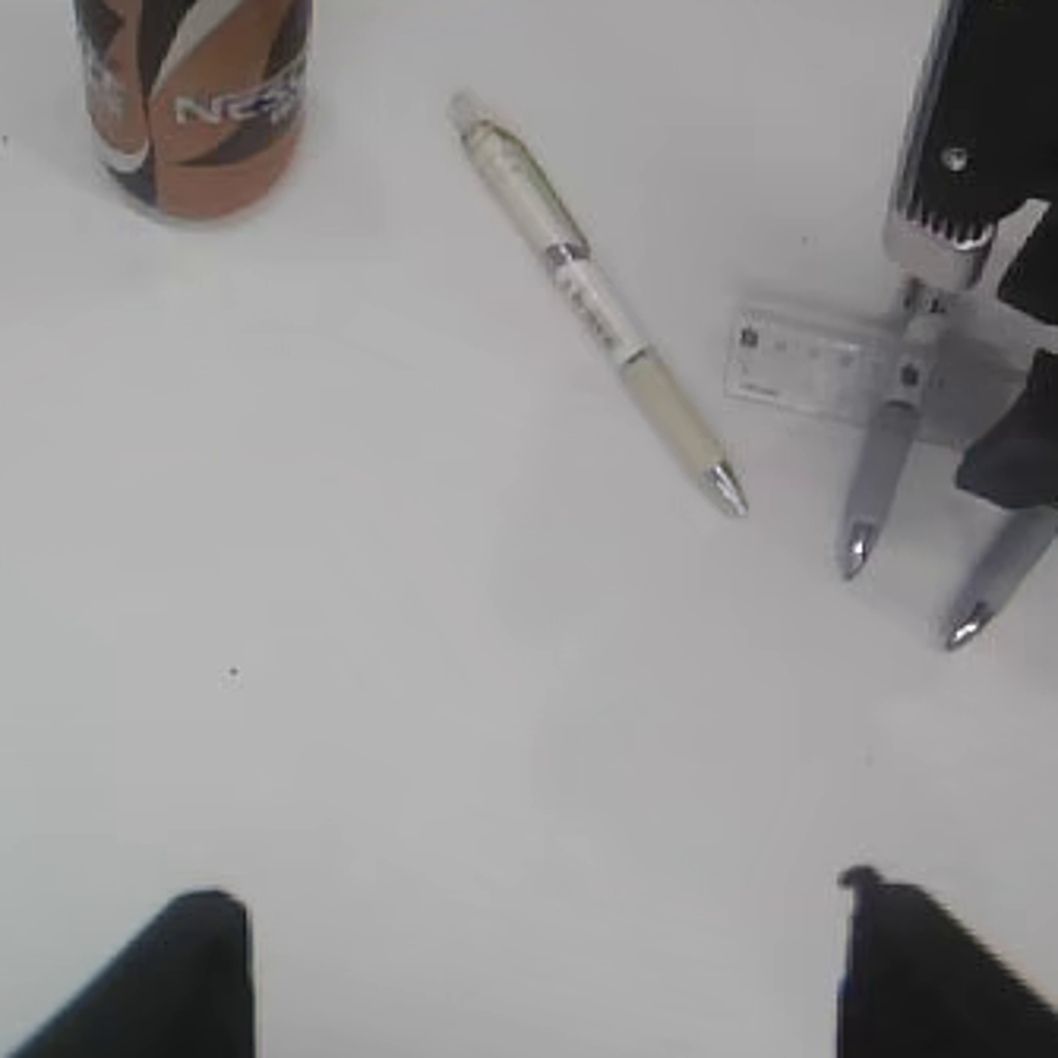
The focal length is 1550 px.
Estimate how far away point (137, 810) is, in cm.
40.1
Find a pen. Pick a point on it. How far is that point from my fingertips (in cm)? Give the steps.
Where the fingertips would meet: at (552, 999), depth ≈ 12.0 cm
Pen: at (510, 168), depth ≈ 45.6 cm
Forward = object depth - fingertip depth = 45.6 - 12.0 = 33.6 cm
Right of the fingertips ≈ -0.6 cm
Down from the fingertips ≈ -15.5 cm
Straight-line distance = sqrt(forward^2 + right^2 + down^2) = sqrt(33.6^2 + (-0.6)^2 + (-15.5)^2) = 37.0 cm
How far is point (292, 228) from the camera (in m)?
0.45
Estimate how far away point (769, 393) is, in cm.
46.3
